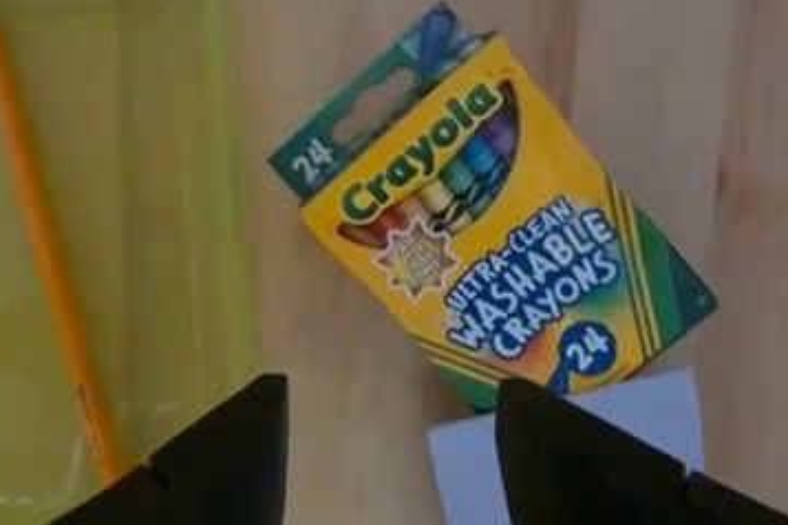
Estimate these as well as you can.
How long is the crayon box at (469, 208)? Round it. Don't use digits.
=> Twelve centimetres.
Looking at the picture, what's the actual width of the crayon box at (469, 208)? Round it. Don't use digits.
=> Seven centimetres.
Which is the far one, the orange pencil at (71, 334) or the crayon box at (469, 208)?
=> The orange pencil.
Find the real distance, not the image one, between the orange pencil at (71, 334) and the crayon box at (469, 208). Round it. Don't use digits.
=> Thirteen centimetres.
